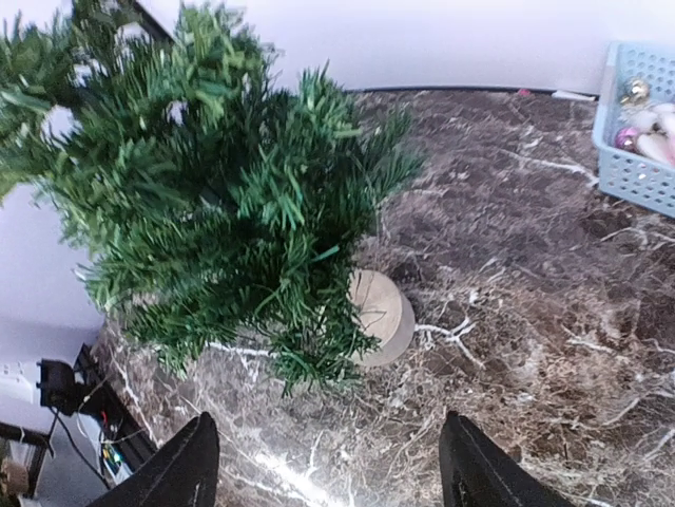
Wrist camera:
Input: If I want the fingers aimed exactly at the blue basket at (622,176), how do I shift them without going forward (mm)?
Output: 307 mm to the right, 38 mm up.
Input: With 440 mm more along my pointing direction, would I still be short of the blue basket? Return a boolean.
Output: False
